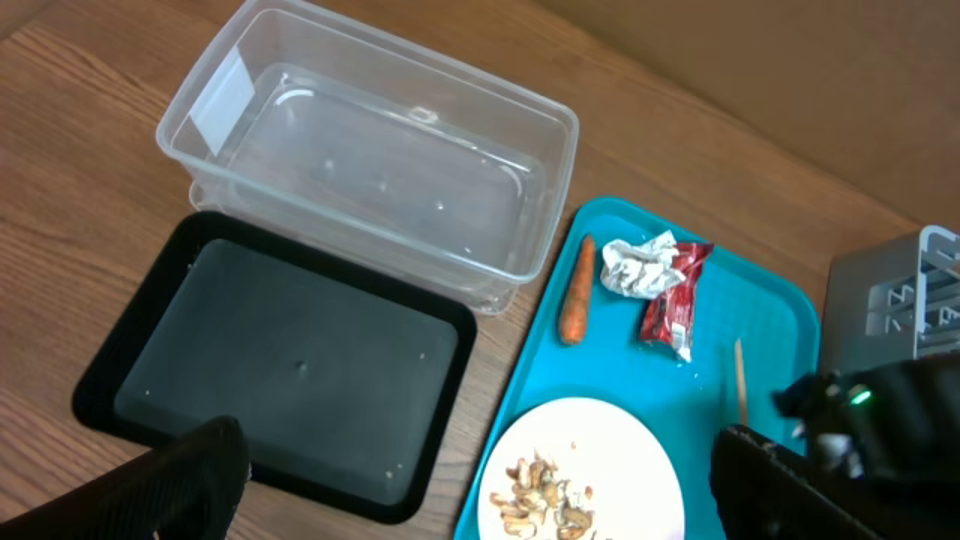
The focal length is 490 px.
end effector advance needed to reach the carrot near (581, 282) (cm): 36.6
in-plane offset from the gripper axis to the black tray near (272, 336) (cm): left: 18.4 and down: 16.6
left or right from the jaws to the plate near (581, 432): right
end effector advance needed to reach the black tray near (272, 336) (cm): 28.6
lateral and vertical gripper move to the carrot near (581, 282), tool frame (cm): right: 9.9 and down: 15.3
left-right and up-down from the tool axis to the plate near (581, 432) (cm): right: 9.2 and down: 26.1
